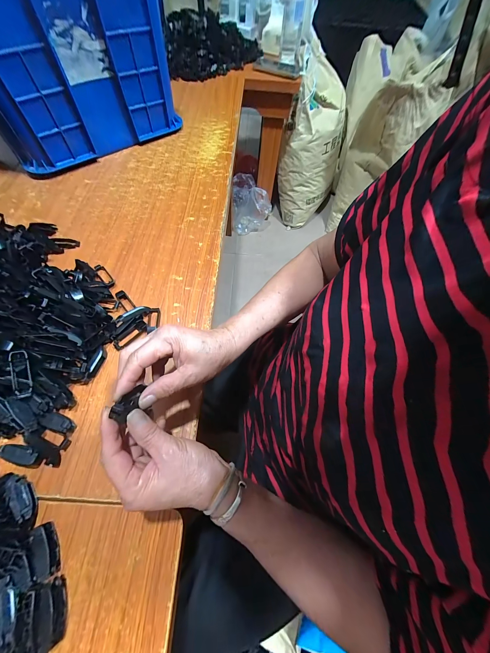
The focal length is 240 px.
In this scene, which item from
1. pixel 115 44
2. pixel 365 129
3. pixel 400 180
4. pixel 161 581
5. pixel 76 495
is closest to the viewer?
pixel 400 180

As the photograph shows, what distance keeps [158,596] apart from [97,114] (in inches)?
32.38

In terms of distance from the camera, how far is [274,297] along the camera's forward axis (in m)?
0.330

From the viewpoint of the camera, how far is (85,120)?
51.1 centimetres

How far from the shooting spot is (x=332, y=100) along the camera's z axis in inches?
37.95

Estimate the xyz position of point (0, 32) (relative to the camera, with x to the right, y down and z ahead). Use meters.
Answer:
(-0.391, -0.470, 0.379)

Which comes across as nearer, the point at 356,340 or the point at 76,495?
the point at 356,340

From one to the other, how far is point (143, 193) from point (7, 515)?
0.567 metres

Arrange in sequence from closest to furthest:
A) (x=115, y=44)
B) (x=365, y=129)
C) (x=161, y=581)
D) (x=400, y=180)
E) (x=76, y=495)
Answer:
1. (x=400, y=180)
2. (x=161, y=581)
3. (x=76, y=495)
4. (x=115, y=44)
5. (x=365, y=129)

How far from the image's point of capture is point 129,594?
0.809 ft

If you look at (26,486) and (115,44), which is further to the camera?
(115,44)

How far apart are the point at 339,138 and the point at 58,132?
1060 mm

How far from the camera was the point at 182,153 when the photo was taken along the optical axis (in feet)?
1.925

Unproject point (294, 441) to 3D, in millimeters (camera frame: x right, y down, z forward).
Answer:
(60, 139, 285)

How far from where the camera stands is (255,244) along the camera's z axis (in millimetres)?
1245

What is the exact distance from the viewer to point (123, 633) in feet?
0.766

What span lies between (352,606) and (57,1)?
0.894m

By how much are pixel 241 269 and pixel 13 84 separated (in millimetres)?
881

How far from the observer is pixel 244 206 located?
1.201 metres

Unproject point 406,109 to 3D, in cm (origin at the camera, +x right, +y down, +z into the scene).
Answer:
(53.5, -72.2, 78.7)

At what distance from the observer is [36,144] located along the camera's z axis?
485 millimetres

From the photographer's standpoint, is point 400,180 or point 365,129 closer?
point 400,180

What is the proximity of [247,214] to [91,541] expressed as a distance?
4.139 ft
